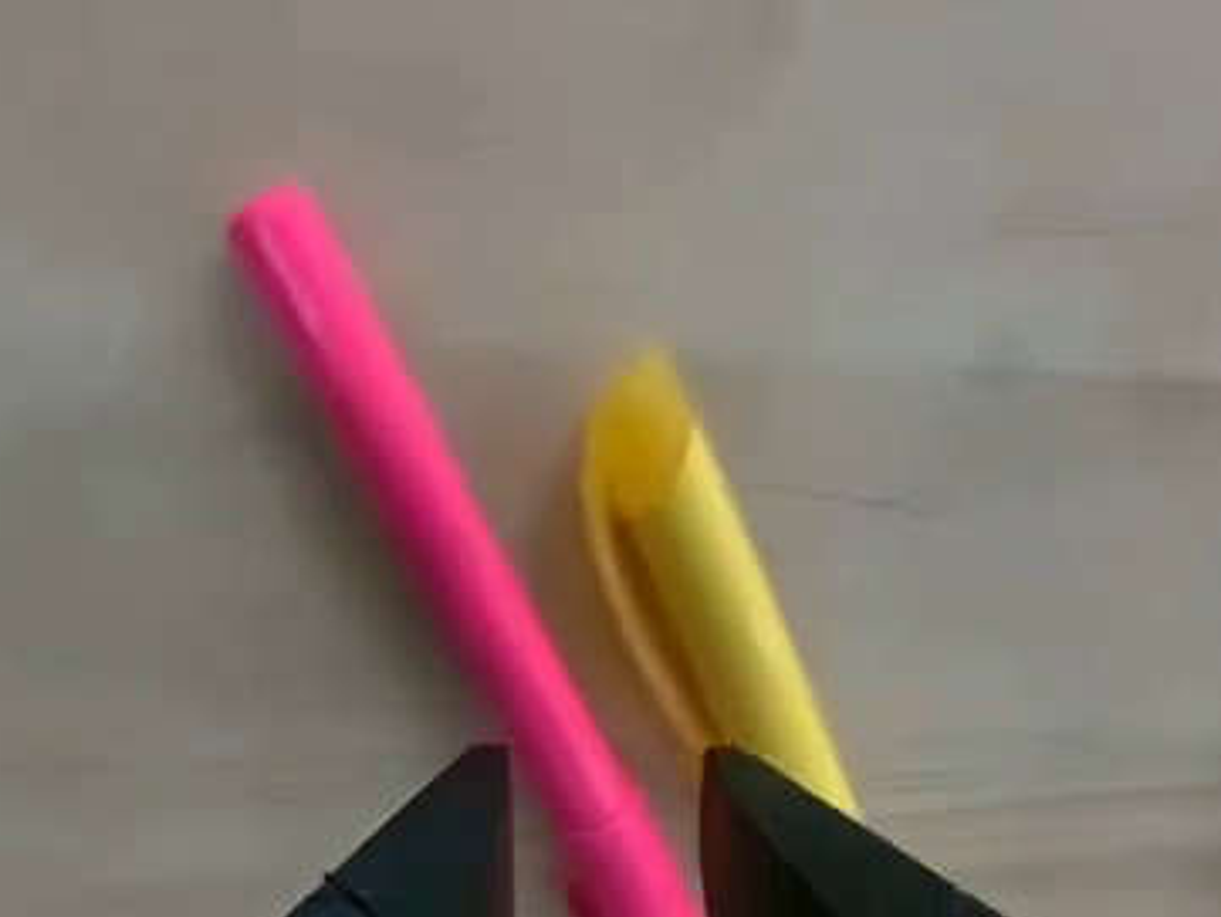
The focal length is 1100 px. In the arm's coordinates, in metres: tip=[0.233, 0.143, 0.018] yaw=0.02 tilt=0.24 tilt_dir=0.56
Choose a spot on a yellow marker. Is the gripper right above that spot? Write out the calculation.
Yellow marker: pixel (711, 607)
Spot straight below the gripper: (571, 740)
Offset right in the picture: about 0.015 m
Offset up in the picture: about 0.016 m
Picture right, in the arm's axes = (cos(yaw), sin(yaw)) = (cos(0.02), sin(0.02)) = (1.000, 0.020)
Picture up, in the arm's axes = (-sin(yaw), cos(yaw)) = (-0.020, 1.000)
Move = offset right * picture right + offset up * picture up = 0.015 * (1.000, 0.020) + 0.016 * (-0.020, 1.000) = (0.015, 0.016) m
Goal = tip + move = (0.233, 0.143) + (0.015, 0.016) = (0.248, 0.159) m
Length of the move = sqrt(0.015^2 + 0.016^2) = 0.022 m
Lined up (within 0.02 m)? 0.022 >= 0.02, so no
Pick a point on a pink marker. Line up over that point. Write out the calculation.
Pink marker: pixel (448, 587)
Spot straight below the gripper: (571, 740)
Offset right in the picture: about -0.015 m
Offset up in the picture: about 0.019 m
Picture right, in the arm's axes = (cos(yaw), sin(yaw)) = (cos(0.02), sin(0.02)) = (1.000, 0.020)
Picture up, in the arm's axes = (-sin(yaw), cos(yaw)) = (-0.020, 1.000)
Move = offset right * picture right + offset up * picture up = -0.015 * (1.000, 0.020) + 0.019 * (-0.020, 1.000) = (-0.015, 0.019) m
Goal = tip + move = (0.233, 0.143) + (-0.015, 0.019) = (0.218, 0.162) m
Length of the move = sqrt((-0.015)^2 + 0.019^2) = 0.024 m
Lined up to begin with (within 0.02 m)? 0.024 >= 0.02, so no
